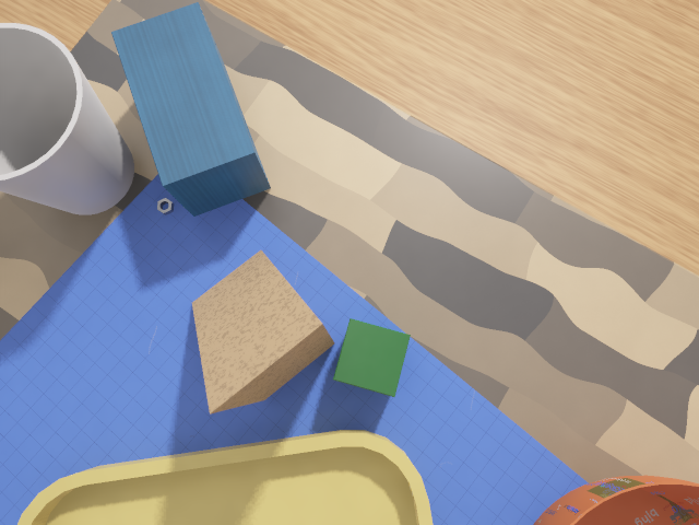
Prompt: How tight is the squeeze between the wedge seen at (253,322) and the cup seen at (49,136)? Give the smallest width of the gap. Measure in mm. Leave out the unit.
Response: 89

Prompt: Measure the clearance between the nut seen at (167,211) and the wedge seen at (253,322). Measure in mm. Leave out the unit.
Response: 60

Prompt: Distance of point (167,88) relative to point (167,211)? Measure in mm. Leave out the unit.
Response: 84

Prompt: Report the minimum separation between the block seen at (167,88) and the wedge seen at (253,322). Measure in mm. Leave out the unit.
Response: 39

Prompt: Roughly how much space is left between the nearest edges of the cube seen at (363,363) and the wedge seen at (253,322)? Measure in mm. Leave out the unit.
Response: 6

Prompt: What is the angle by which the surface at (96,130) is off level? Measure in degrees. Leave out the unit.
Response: 82

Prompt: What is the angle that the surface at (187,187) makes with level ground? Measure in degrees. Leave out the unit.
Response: 90

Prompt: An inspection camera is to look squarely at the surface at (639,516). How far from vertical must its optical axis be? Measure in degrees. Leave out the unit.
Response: 0

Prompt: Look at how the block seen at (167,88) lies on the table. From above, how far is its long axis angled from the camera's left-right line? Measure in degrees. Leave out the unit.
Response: 69

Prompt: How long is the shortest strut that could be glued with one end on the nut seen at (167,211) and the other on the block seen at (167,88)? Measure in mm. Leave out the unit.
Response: 10

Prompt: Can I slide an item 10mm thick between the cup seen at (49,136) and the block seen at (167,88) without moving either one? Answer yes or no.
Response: yes

